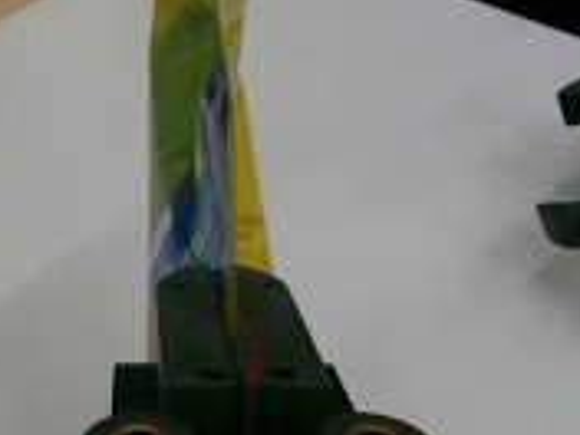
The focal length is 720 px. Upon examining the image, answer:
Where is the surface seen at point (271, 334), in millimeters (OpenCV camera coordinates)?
(-3, 15, 94)

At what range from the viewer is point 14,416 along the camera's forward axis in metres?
0.259

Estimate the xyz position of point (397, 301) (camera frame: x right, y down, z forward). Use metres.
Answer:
(0.045, 0.037, 0.324)

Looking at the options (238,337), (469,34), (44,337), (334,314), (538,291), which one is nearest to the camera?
(238,337)

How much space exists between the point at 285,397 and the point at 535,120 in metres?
0.371

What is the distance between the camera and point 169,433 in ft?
0.232

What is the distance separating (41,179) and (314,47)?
7.37 inches

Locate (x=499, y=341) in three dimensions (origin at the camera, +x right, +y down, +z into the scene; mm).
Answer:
(85, 52, 318)

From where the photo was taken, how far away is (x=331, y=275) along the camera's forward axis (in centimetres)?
32.9

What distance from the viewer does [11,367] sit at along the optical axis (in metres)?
0.274

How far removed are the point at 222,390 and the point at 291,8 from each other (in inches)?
16.56

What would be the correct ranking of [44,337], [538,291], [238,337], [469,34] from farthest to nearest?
1. [469,34]
2. [538,291]
3. [44,337]
4. [238,337]

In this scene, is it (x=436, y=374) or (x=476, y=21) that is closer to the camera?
(x=436, y=374)

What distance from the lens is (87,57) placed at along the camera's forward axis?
1.372 ft

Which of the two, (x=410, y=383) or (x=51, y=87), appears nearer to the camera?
(x=410, y=383)

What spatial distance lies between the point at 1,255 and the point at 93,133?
0.093 m

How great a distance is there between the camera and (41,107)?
1.258 feet

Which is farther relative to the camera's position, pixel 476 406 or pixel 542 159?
pixel 542 159

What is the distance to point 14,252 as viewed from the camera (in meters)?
0.313

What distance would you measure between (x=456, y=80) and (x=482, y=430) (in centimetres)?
22.0

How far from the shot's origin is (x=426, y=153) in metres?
0.393

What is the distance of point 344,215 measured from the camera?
0.355 meters

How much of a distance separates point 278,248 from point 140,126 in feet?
0.355
